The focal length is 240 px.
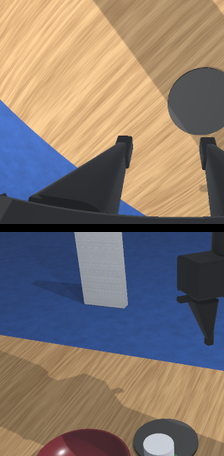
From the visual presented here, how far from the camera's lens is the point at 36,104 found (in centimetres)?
33.5

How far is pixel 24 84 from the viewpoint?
0.326 m

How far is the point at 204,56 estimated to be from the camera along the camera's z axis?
27.5 cm

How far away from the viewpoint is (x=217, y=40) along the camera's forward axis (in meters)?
0.264

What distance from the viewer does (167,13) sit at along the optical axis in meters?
0.261
